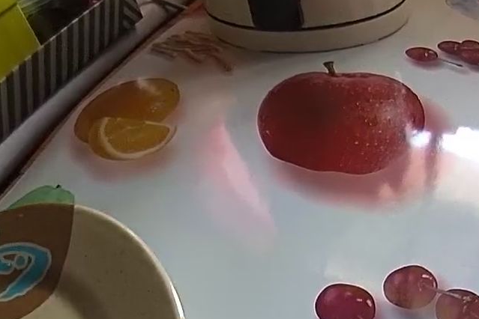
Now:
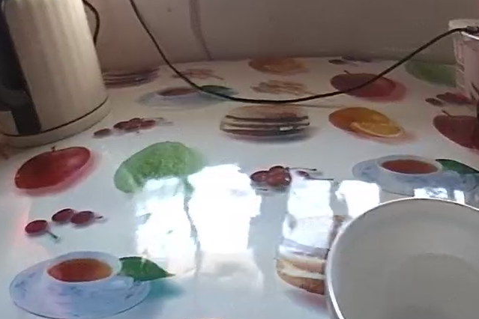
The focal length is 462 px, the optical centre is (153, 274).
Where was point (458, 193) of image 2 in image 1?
out of view
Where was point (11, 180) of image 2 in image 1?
[249, 128]
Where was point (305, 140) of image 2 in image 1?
out of view
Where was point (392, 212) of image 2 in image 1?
out of view
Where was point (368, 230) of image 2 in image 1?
out of view
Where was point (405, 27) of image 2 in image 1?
out of view
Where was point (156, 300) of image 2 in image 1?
out of view
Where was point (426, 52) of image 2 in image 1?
out of view
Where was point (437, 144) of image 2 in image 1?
out of view
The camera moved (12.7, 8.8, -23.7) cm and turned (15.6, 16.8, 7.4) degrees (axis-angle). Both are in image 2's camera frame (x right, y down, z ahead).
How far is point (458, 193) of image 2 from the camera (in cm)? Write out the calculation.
Match in image 1: out of view, so can't triangulate
Depth ≈ 30.7 cm
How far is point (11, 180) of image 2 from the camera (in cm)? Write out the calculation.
Match in image 1: (249, 128)
Lens distortion: too large to triangulate
Depth ≈ 46.6 cm
